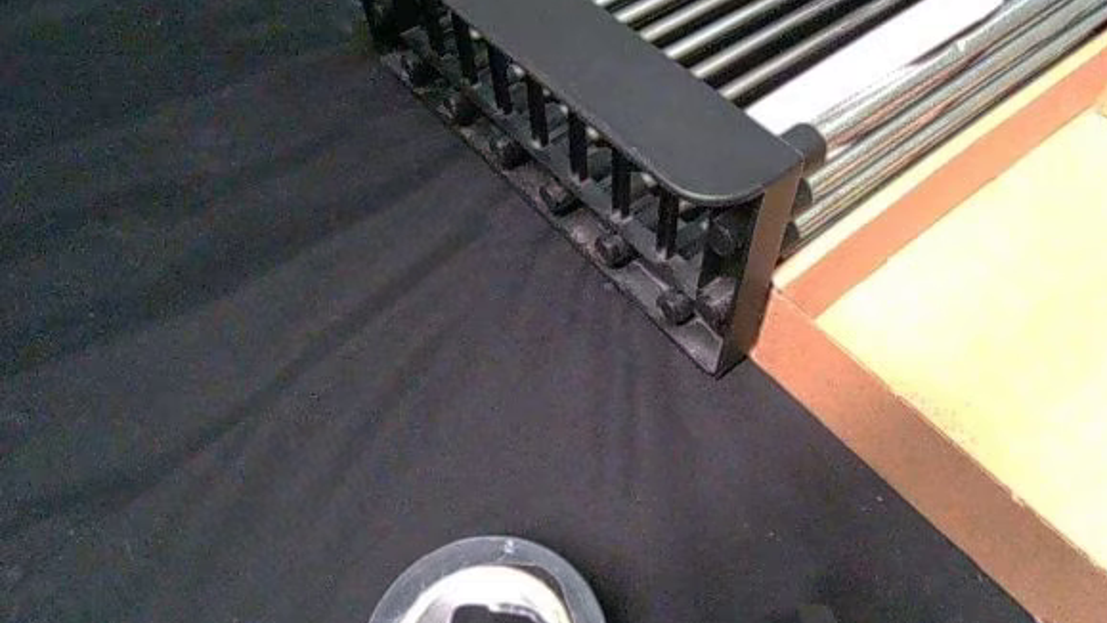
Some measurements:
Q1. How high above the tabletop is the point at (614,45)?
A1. 3.4 inches.

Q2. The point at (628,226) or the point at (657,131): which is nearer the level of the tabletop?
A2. The point at (628,226).

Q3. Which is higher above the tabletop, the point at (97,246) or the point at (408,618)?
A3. The point at (408,618).

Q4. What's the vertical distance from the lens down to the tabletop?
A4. 8.2 inches.

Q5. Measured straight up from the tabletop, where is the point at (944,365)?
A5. 0.0 inches.

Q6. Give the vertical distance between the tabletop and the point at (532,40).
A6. 3.4 inches.

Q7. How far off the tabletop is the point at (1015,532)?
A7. 1.0 inches.

